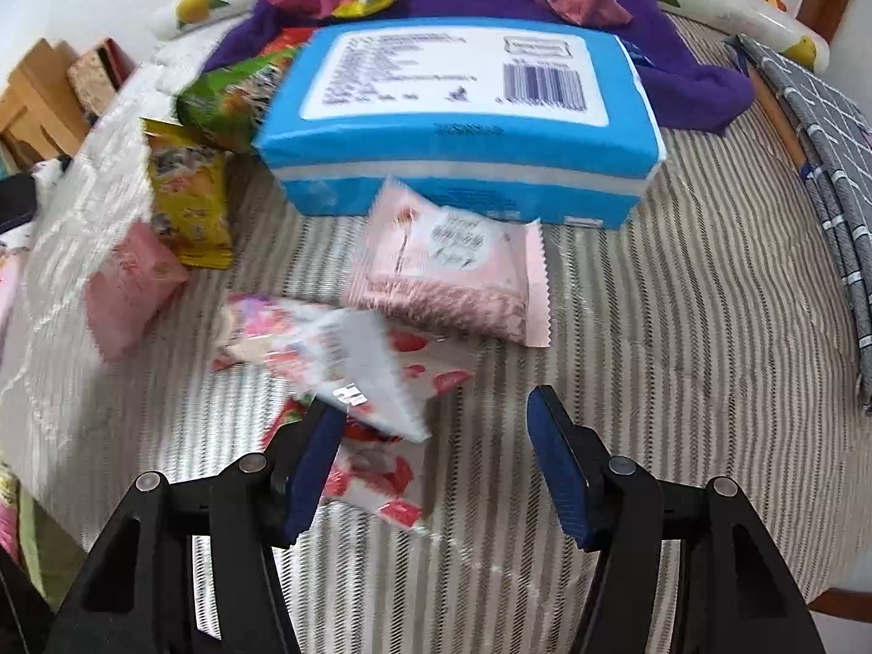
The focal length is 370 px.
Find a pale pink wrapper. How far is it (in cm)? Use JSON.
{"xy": [447, 271], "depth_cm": 13.9}
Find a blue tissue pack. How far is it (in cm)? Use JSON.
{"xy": [459, 113], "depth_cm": 11.7}
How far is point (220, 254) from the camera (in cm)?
16.6
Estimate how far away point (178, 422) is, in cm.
14.1
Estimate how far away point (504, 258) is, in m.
0.141
